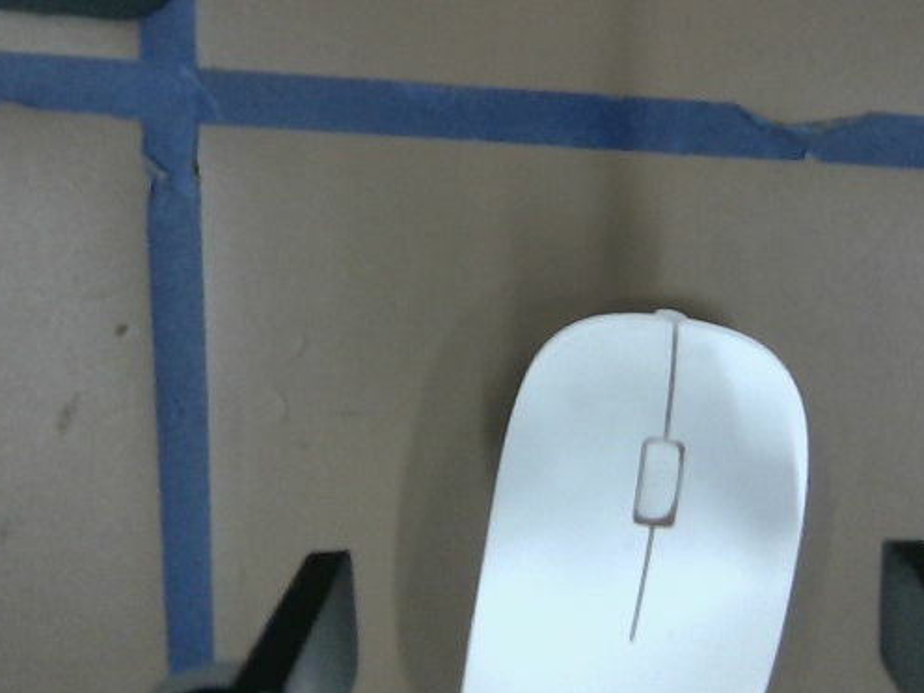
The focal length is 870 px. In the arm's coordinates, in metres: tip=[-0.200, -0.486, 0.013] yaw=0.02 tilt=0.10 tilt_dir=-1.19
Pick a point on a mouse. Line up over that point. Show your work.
Mouse: pixel (652, 477)
Spot straight below the gripper: (612, 567)
Gap right in the image ≈ 0.006 m
Gap up in the image ≈ 0.019 m
Image right, in the arm's axes = (cos(yaw), sin(yaw)) = (cos(0.02), sin(0.02)) = (1.000, 0.020)
Image up, in the arm's axes = (-sin(yaw), cos(yaw)) = (-0.020, 1.000)
Move = gap right · image right + gap up · image up = 0.006 · (1.000, 0.020) + 0.019 · (-0.020, 1.000) = (0.006, 0.019) m
Target = tip + move = (-0.200, -0.486) + (0.006, 0.019) = (-0.194, -0.467) m
Length of the move = √(0.006² + 0.019²) = 0.01992 m
Lined up already (within 0.02 m)? 0.01992 < 0.02, so yes
